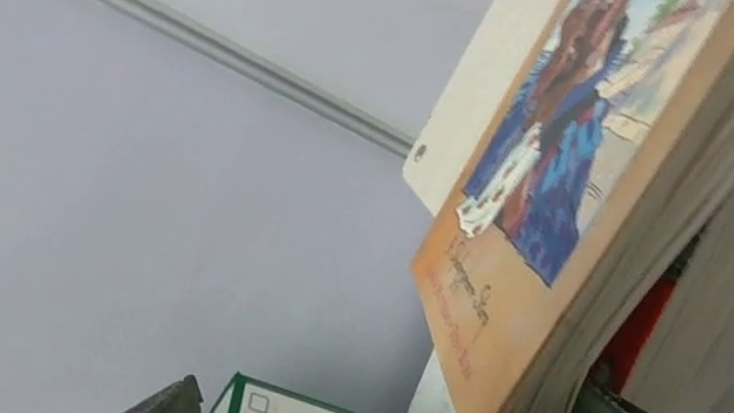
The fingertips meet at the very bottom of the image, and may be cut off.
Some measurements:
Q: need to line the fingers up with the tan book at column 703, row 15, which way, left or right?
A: Right.
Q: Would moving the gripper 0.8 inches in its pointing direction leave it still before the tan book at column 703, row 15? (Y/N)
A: Y.
